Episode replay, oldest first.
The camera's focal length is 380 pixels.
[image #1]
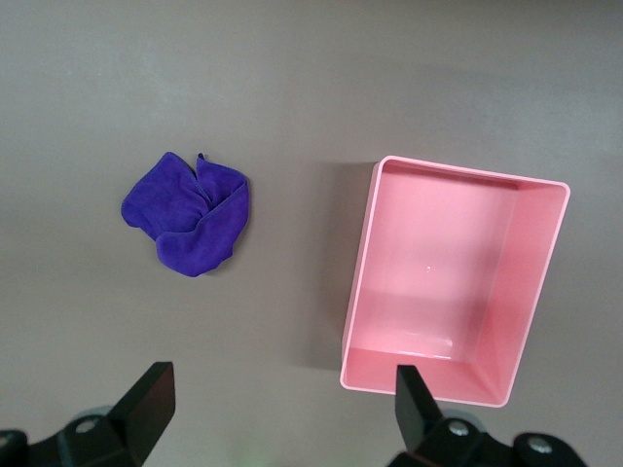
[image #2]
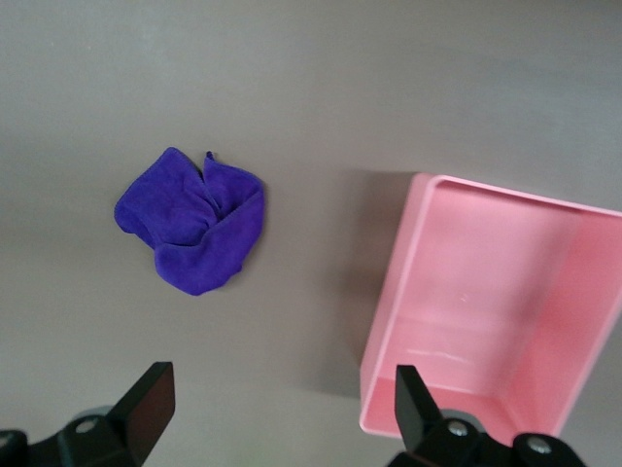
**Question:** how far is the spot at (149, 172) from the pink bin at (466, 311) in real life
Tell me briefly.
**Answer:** It's about 458 mm.

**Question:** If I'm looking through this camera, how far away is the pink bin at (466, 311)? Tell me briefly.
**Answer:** Somewhere near 520 mm.

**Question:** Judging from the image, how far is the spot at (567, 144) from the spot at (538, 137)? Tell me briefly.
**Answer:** Just about 37 mm.

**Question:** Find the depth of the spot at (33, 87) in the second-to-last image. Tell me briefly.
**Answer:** That's 531 mm.

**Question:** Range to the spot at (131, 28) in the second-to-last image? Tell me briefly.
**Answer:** About 516 mm.

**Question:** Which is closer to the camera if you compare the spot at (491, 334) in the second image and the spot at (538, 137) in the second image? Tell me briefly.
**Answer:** The spot at (538, 137) in the second image sits closer.

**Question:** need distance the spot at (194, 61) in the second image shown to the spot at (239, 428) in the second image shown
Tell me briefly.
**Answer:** Estimated: 528 mm.

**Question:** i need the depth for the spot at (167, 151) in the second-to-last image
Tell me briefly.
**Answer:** 552 mm.

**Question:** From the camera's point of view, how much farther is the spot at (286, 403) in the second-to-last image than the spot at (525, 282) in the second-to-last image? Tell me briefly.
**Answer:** My estimate is 120 mm.

